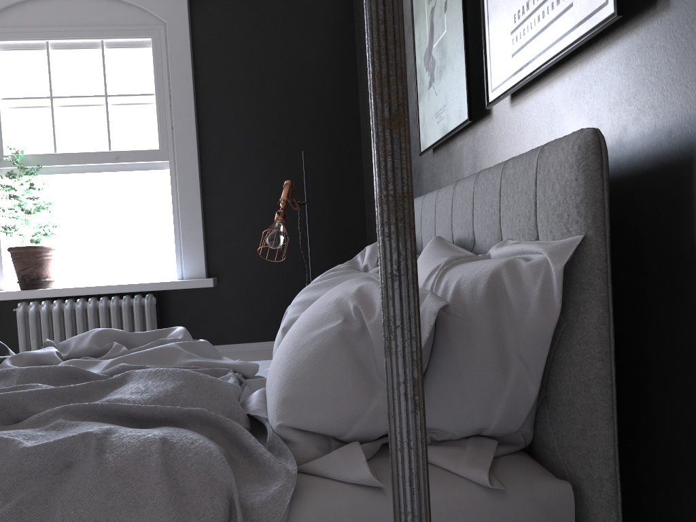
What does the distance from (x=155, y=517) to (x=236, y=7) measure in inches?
191

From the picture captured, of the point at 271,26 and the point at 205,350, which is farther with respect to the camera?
the point at 271,26

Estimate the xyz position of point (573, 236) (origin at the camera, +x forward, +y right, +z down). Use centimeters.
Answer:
(125, 47, -8)

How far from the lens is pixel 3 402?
163cm

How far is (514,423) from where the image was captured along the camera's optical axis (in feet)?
4.51

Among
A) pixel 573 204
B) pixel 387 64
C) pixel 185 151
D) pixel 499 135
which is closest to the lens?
pixel 387 64

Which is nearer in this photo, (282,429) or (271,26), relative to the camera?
(282,429)

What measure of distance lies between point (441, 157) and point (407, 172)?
7.68 ft

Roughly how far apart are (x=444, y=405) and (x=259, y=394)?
66cm

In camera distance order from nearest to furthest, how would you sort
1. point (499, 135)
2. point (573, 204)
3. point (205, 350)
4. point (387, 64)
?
point (387, 64), point (573, 204), point (499, 135), point (205, 350)

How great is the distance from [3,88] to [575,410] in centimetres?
514

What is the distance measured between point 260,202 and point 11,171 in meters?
1.92

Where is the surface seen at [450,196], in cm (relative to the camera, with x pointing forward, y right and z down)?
(211, 36, -27)

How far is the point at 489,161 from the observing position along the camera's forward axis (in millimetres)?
2166

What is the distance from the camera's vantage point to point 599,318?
121 centimetres

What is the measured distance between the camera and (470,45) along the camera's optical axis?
2291 mm

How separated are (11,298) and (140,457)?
4.10 meters

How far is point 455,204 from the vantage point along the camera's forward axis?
6.71 feet

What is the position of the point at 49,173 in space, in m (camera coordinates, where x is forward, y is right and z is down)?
(4.93, -2.45, -0.81)

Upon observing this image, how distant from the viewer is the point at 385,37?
0.50m

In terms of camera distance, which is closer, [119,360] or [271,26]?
[119,360]

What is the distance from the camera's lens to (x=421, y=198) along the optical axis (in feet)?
8.49

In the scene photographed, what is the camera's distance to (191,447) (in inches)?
51.2
